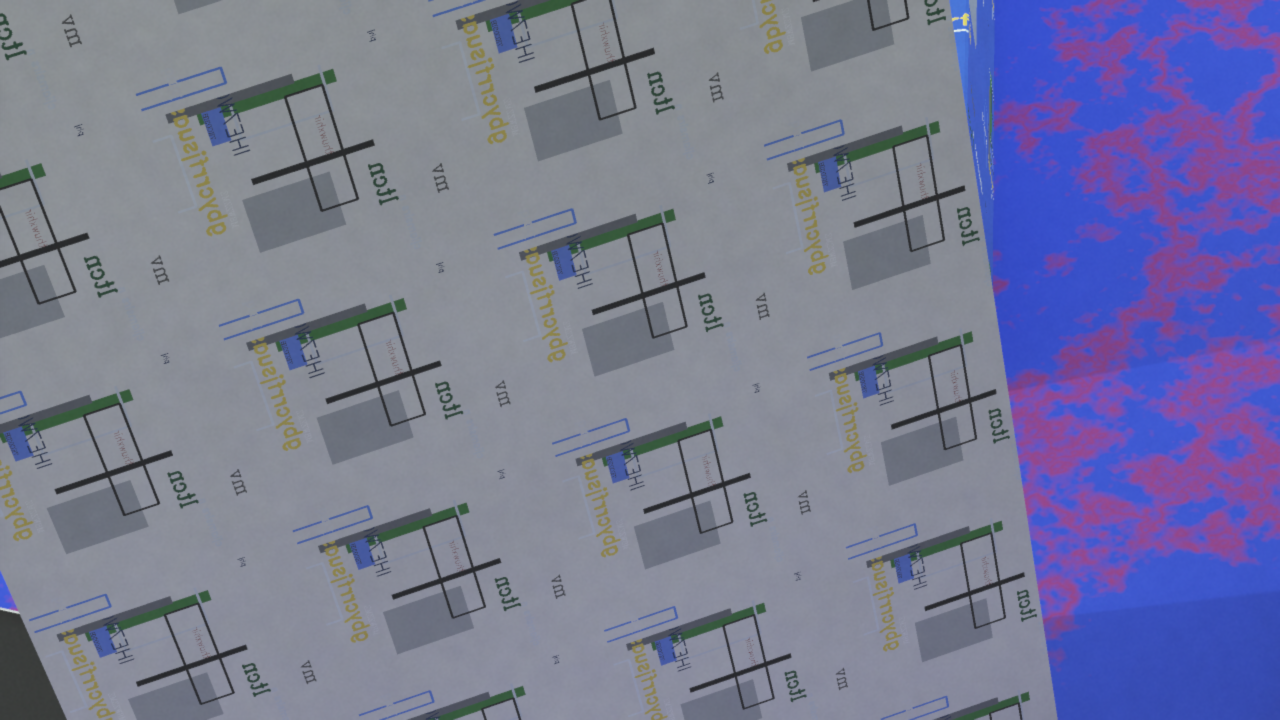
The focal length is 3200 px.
Seen from the camera, the point at (1035, 519) lies at a depth of 0.79 m.
The picture puts the point at (754, 101) at a depth of 0.59 m.
The distance from the camera to the point at (325, 633) is 0.64 m.
From the viewpoint of this photo, the point at (20, 310) is 0.57 m away.
As for the point at (1173, 16) and the point at (213, 316), the farther away is the point at (1173, 16).
